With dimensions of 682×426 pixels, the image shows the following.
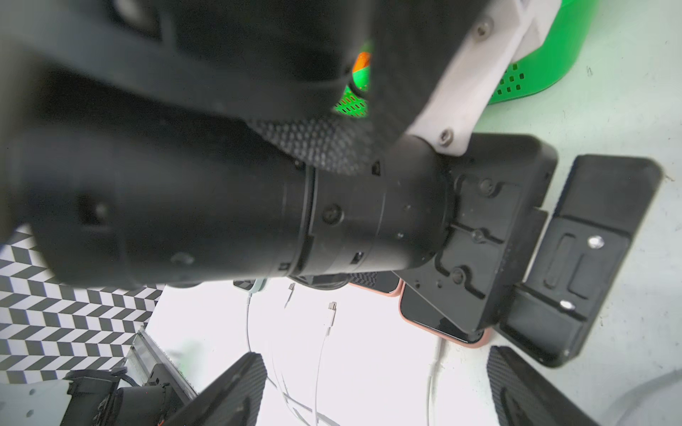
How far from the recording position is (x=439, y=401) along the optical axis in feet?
0.553

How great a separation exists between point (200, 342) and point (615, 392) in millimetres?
451

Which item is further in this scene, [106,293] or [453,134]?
[106,293]

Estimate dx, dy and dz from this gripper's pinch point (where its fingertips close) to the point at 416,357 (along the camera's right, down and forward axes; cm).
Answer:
(4.7, 5.0, 9.2)

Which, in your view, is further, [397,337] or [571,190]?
[397,337]

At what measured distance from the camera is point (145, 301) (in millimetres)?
560

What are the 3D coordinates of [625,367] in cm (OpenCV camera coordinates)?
(14.7, 7.4, 12.6)

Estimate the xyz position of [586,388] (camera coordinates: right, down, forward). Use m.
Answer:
(0.131, 0.088, 0.131)

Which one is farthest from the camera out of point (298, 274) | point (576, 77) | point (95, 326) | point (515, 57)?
point (95, 326)

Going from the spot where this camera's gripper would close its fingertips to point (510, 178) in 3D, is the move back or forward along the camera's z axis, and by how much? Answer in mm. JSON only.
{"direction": "back", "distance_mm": 18}

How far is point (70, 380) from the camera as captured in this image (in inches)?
11.43

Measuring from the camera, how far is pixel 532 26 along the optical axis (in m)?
0.091

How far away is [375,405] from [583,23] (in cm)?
30.2

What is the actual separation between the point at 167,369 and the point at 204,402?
432mm

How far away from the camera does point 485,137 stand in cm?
8.4

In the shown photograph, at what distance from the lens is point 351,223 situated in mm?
67

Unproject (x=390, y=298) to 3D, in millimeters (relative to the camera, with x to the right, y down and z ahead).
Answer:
(38, 67, 215)

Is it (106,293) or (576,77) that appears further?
(106,293)

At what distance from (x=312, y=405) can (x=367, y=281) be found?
0.118 metres

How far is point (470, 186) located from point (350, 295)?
18.0cm

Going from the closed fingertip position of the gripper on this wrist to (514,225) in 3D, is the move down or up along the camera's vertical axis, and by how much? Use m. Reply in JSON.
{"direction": "up", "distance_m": 0.049}

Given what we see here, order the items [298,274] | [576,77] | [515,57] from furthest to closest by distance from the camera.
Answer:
1. [576,77]
2. [515,57]
3. [298,274]

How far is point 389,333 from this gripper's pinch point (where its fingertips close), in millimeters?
122

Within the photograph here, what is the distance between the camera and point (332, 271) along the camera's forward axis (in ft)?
0.249

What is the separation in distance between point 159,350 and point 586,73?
677 millimetres

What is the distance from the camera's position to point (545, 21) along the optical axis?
0.094 metres

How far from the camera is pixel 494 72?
3.50 inches
